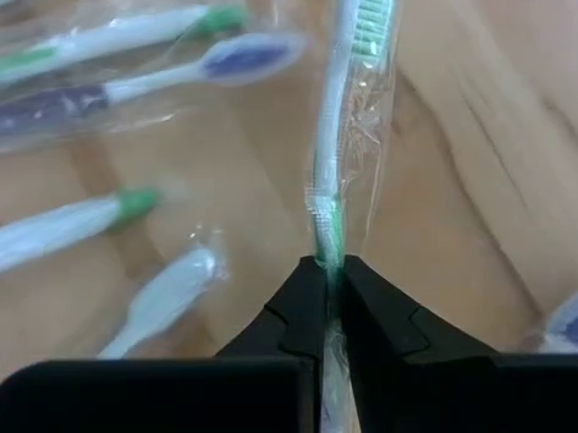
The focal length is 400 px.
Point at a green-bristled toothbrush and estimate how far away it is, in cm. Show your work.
Pixel: (49, 231)
Endpoints: (24, 219), (39, 257)
Apparent span = sqrt((39 - 24)^2 + (257 - 219)^2) = 41 px
Physical span ≈ 1.3 cm
Depth = focal length * physical span / apparent span = 400 * 1.3 / 41 = 12.7 cm
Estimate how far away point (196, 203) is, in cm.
13.0
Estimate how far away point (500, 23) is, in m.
0.130
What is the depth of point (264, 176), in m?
0.130
